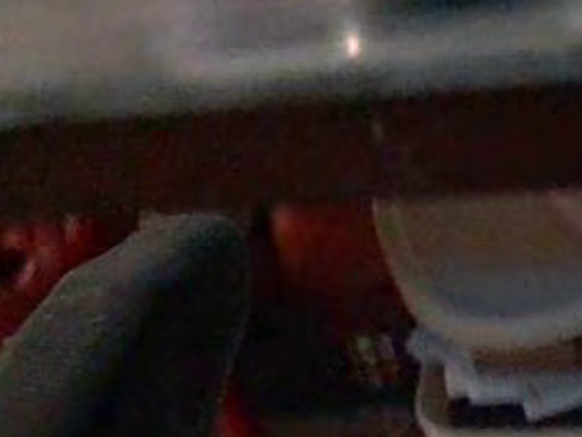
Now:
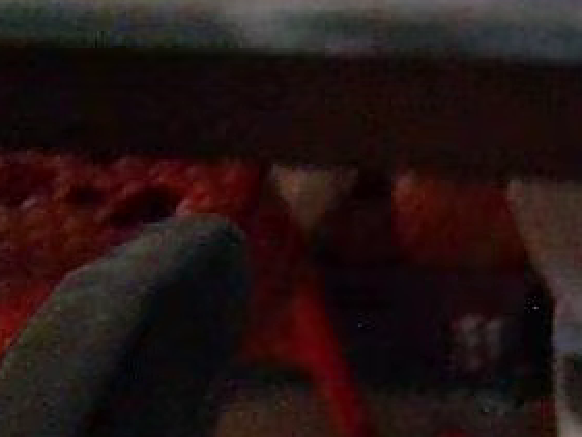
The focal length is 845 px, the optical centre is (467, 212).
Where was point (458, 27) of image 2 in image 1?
[86, 92]
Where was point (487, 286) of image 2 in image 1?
[371, 309]
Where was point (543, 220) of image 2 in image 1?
[391, 241]
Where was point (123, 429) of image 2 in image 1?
on the gripper
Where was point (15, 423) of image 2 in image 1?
on the gripper
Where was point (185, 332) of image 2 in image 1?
on the gripper
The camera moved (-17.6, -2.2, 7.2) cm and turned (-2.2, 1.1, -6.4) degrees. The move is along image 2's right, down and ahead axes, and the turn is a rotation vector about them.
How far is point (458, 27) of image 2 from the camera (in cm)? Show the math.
Same point in image 1: (86, 92)
Lens distortion: small
With the camera's turn undone = (86, 92) rotated by (2.2, -1.1, 6.4) degrees = (81, 14)
Disparity in x = 81 − 458 = -377 px
Pixels from centre = 81 − 467 = -386 px
Depth = (focal length × move right − pixels from centre × move ahead) ÷ disparity = (845 × (-17.6) − (-386) × 7.2) ÷ (-377) = (-14872 − (-2779.2)) ÷ (-377) = -12092.8 ÷ (-377) = 32.1 cm
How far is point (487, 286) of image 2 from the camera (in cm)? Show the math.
Same point in image 1: (371, 309)
Lens distortion: small
With the camera's turn undone = (371, 309) rotated by (2.2, -1.1, 6.4) degrees = (347, 264)
Disparity in x = 347 − 487 = -140 px
Pixels from centre = 347 − 467 = -120 px
Depth = (focal length × move right − pixels from centre × move ahead) ÷ disparity = (845 × (-17.6) − (-120) × 7.2) ÷ (-140) = (-14872 − (-864)) ÷ (-140) = -14008 ÷ (-140) = 100.1 cm
